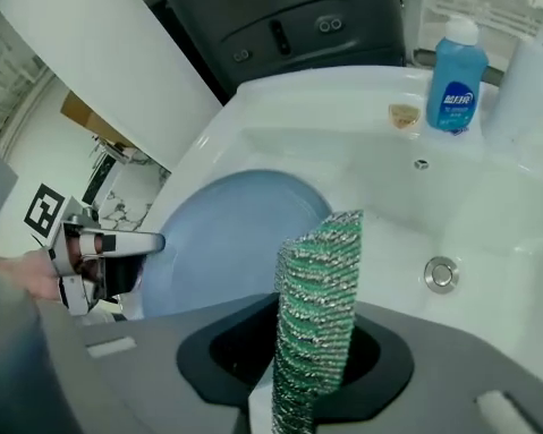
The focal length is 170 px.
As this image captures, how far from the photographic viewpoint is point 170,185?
0.276m

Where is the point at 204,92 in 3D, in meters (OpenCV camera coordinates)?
(-0.209, -0.359, 0.429)

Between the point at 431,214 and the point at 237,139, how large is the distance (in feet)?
1.097

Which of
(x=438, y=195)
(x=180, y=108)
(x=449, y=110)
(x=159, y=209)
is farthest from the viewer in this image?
(x=180, y=108)

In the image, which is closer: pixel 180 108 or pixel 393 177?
pixel 393 177

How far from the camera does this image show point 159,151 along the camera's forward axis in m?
0.450

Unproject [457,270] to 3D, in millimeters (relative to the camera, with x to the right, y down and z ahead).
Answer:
(284, 89, 167)

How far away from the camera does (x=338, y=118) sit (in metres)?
0.187

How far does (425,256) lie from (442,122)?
0.656ft

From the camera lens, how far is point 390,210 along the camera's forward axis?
223mm

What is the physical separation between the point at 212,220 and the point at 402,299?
304 mm

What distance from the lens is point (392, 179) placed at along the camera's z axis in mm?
185

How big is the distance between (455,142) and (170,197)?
390mm

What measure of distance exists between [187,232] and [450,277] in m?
0.403

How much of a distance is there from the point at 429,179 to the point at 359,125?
0.355 feet

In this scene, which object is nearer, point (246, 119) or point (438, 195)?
point (438, 195)

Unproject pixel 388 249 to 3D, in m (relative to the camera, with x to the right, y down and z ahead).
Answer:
(0.183, 0.054, 0.229)

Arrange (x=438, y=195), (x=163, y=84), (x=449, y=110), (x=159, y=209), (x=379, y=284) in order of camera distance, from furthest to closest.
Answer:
(x=163, y=84)
(x=159, y=209)
(x=379, y=284)
(x=438, y=195)
(x=449, y=110)

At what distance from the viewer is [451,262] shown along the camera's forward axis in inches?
6.88

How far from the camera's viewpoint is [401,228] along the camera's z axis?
0.734 feet

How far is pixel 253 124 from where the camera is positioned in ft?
0.875

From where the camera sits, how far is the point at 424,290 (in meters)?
0.188

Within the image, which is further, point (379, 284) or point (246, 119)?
point (246, 119)
